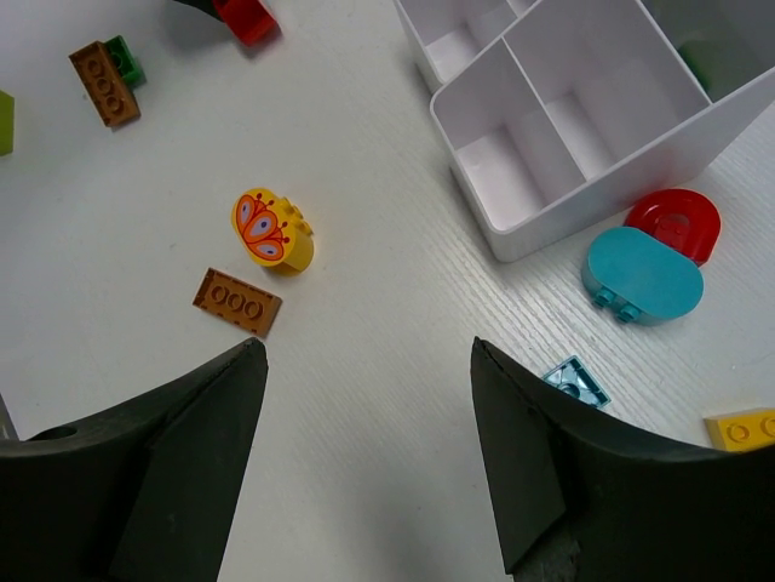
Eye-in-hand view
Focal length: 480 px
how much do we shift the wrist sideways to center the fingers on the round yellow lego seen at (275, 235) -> Just about 7.3 cm to the left.
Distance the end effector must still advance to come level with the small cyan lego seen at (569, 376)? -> Still 5.7 cm.
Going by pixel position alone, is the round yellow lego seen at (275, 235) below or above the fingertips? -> The round yellow lego seen at (275, 235) appears above the fingertips in the photo.
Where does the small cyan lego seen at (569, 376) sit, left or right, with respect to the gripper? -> Right, that's it.
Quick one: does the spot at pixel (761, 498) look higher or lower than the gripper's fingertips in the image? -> The spot at pixel (761, 498) is lower in the image.
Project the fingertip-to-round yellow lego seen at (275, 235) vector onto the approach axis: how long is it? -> About 16.0 cm along the axis.
